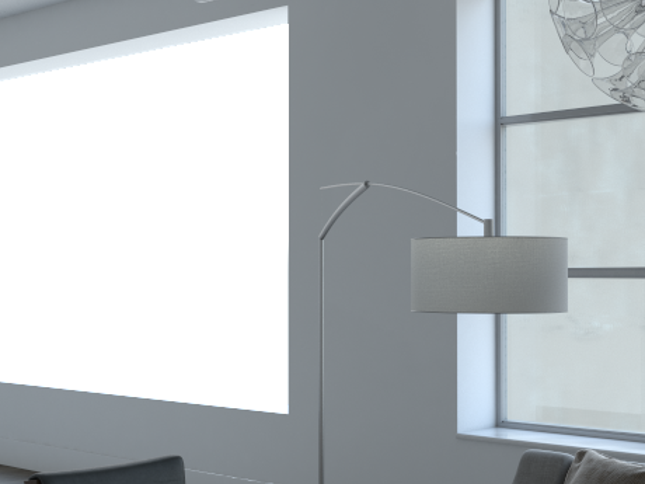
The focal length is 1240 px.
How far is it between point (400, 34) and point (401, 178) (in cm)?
74

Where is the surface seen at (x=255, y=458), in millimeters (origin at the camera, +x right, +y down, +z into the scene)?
(-381, 1233, 7071)

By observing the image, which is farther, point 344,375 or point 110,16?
point 110,16

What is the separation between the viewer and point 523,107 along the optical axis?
1680cm

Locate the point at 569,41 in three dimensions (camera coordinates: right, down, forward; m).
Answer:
(0.48, -0.39, 2.47)

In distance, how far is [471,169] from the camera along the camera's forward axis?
6.23 m

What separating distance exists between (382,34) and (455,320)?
154cm

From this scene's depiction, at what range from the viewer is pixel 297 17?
6904 millimetres

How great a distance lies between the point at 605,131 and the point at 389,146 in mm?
10741

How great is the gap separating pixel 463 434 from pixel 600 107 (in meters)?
1.70

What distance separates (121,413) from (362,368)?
210 centimetres

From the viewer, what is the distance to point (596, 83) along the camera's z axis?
2.56m

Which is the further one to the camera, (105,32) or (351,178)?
(105,32)

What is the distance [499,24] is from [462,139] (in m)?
0.67

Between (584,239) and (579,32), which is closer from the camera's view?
(579,32)

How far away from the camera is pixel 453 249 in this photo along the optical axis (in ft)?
10.9

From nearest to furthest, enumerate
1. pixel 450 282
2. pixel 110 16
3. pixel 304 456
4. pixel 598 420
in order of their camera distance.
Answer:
pixel 450 282 → pixel 304 456 → pixel 110 16 → pixel 598 420

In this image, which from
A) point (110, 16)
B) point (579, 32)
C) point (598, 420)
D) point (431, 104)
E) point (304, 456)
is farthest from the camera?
point (598, 420)

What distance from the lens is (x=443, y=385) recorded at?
6169 millimetres

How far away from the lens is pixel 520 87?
55.7 feet

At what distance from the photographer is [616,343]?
16.8m

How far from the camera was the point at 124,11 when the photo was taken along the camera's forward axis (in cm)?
797

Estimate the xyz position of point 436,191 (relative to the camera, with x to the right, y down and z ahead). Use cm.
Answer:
(57, -25, 622)
